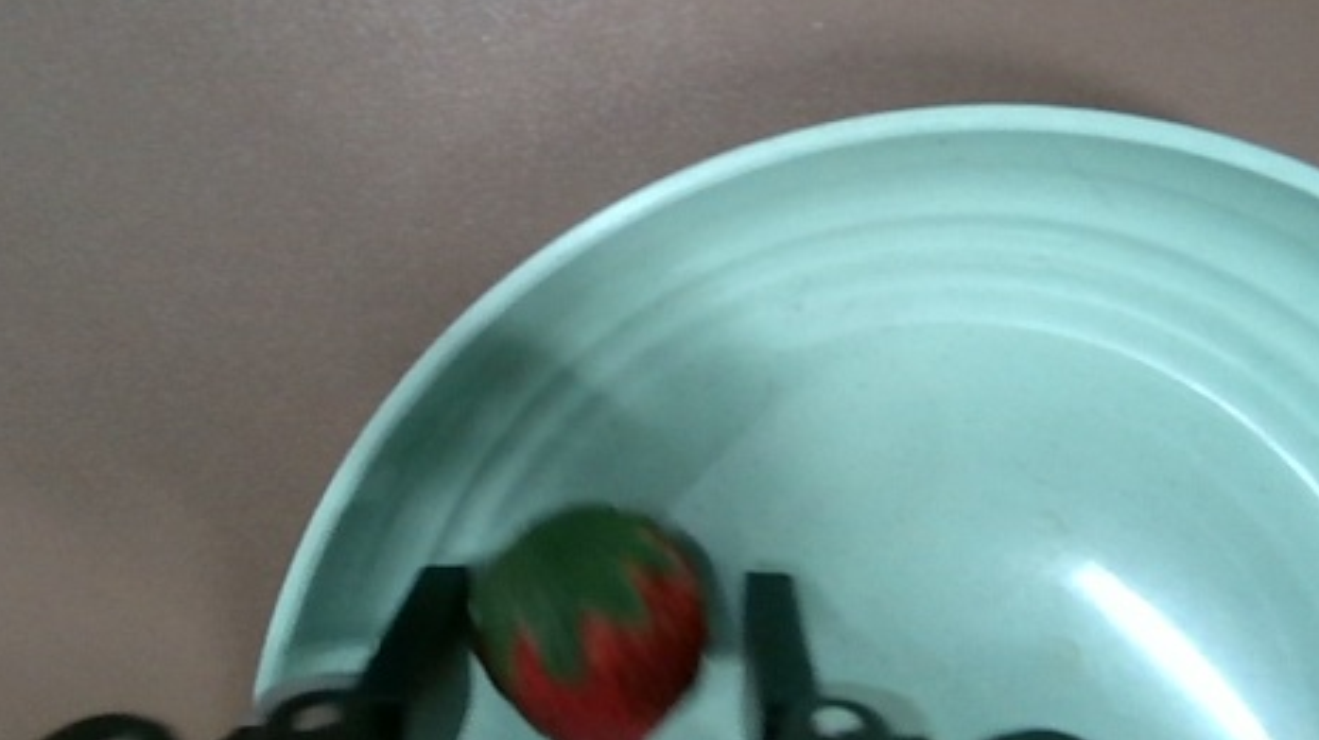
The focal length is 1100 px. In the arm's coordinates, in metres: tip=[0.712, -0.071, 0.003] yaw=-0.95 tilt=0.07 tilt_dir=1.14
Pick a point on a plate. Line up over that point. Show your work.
Plate: at (1121, 415)
Going straight down, the gripper lands at: (603, 674)
Error right in the image: about 0.077 m
Error up in the image: about 0.039 m
Image right, in the arm's axes = (cos(yaw), sin(yaw)) = (cos(-0.95), sin(-0.95)) = (0.582, -0.813)
Image up, in the arm's axes = (-sin(yaw), cos(yaw)) = (0.813, 0.582)
Move = error right * image right + error up * image up = 0.077 * (0.582, -0.813) + 0.039 * (0.813, 0.582) = (0.077, -0.040) m
Goal = tip + move = (0.712, -0.071) + (0.077, -0.040) = (0.789, -0.111) m
Distance to move = sqrt(0.077^2 + (-0.040)^2) = 0.087 m
Lined up to begin with (within 0.02 m)? 0.087 >= 0.02, so no
